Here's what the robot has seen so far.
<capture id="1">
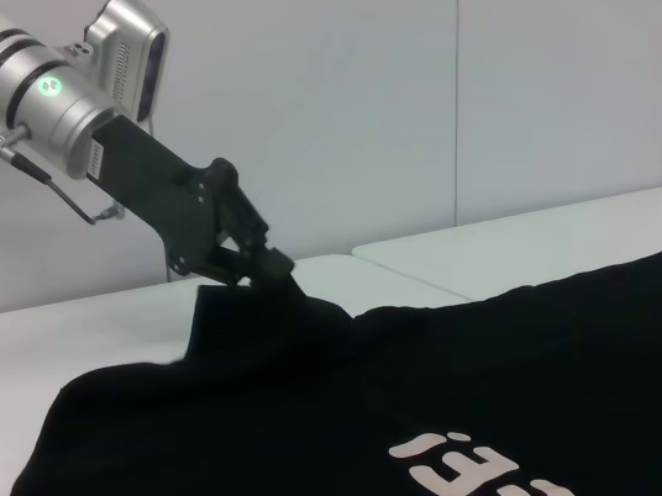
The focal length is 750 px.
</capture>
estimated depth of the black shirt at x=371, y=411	47.5 centimeters.
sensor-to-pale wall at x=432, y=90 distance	94.2 centimeters.
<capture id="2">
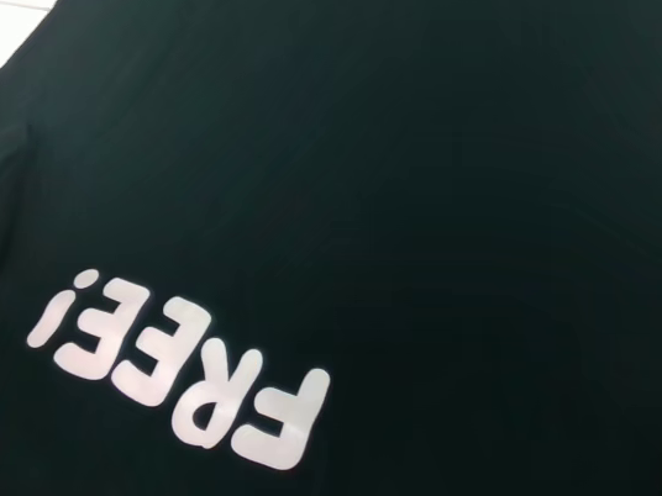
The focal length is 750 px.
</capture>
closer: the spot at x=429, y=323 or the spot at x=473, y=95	The spot at x=429, y=323.
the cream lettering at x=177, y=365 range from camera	36.3 centimeters.
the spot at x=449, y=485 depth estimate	28.9 centimeters.
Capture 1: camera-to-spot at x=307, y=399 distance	49.4 centimeters.
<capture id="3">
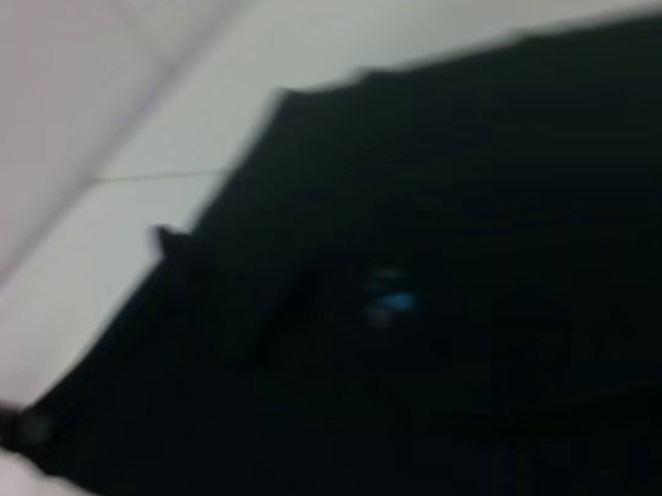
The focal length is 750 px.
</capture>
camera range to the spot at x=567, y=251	40.2 centimeters.
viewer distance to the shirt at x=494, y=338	38.7 centimeters.
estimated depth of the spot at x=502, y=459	33.4 centimeters.
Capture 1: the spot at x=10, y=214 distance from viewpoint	74.0 centimeters.
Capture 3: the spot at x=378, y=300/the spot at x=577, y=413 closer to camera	The spot at x=577, y=413.
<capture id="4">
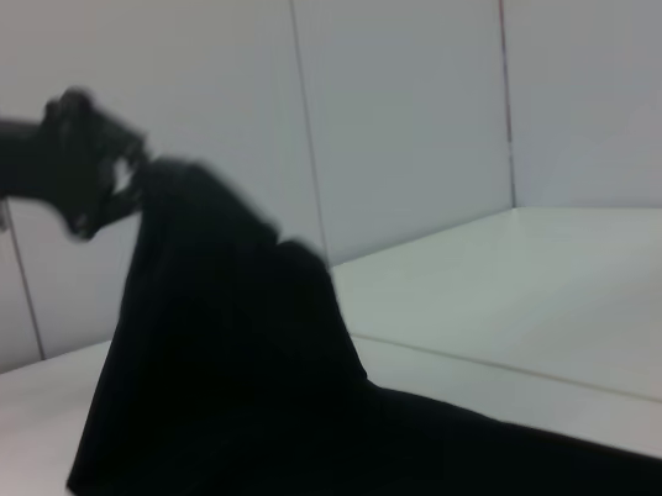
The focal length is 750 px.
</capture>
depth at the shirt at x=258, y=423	49.8 centimeters.
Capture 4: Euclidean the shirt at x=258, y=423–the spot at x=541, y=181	86.6 centimeters.
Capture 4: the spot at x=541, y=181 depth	123.5 centimeters.
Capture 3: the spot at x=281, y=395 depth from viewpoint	45.1 centimeters.
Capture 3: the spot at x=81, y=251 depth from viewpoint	80.8 centimeters.
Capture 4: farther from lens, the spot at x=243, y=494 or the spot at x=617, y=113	The spot at x=617, y=113.
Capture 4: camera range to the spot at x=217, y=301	49.1 centimeters.
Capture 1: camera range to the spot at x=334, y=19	85.4 centimeters.
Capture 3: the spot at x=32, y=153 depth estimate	88.6 centimeters.
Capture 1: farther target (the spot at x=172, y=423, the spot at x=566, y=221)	The spot at x=566, y=221.
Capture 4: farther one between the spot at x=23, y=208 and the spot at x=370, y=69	The spot at x=370, y=69.
